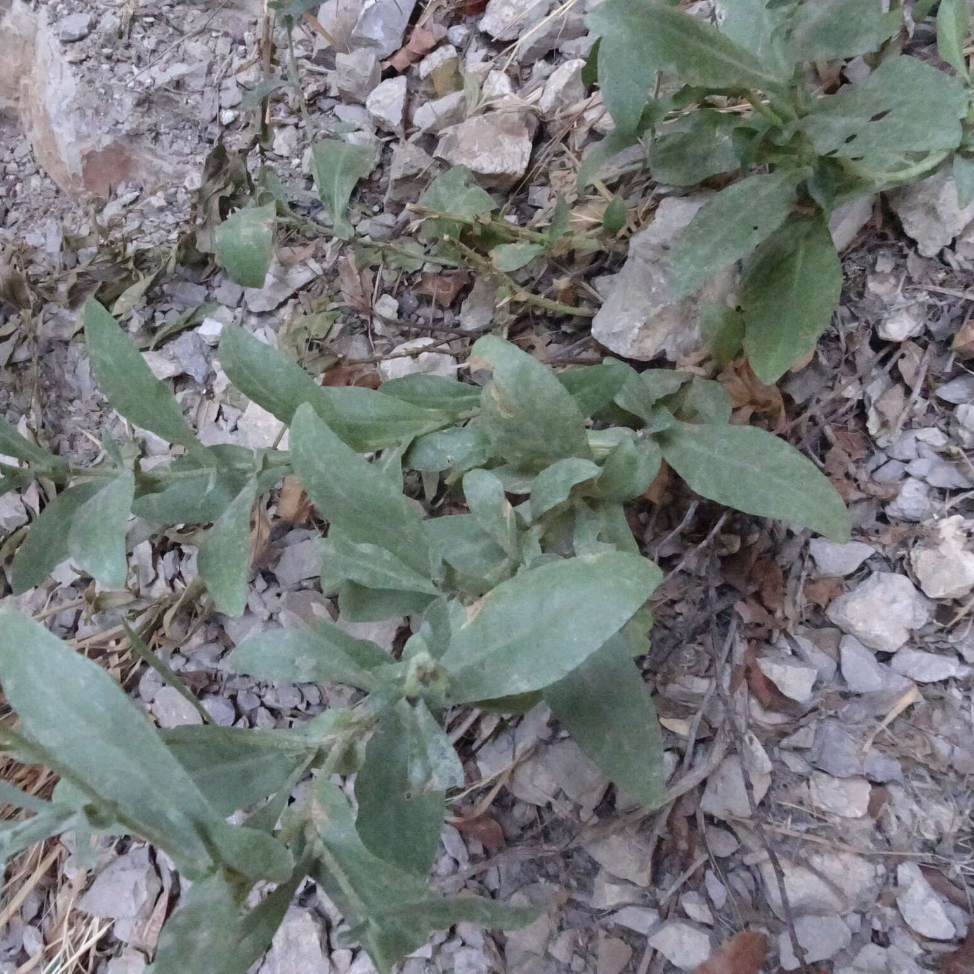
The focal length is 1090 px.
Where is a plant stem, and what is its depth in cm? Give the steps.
Pixel: (520, 288)
Opposite edges: (446, 240), (589, 317)
Size in pixels = sqrt((589 - 446)^2 + (317 - 240)^2) = 162 px
True size: about 9.4 cm
Depth = focal length * true size / size in pixels = 1090 * 9.4 / 162 = 63.2 cm
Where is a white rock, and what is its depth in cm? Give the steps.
Pixel: (651, 292)
Opposite edges: (636, 357), (686, 196)
Size in pixels = sqrt((686 - 636)^2 + (357 - 196)^2) = 169 px
True size: about 9.2 cm
Depth = focal length * true size / size in pixels = 1090 * 9.2 / 169 = 59.3 cm
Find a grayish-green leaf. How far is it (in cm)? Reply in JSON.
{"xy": [120, 752], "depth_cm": 37.1}
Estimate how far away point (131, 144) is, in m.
0.831
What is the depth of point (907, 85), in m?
0.509
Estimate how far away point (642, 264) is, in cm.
60.3
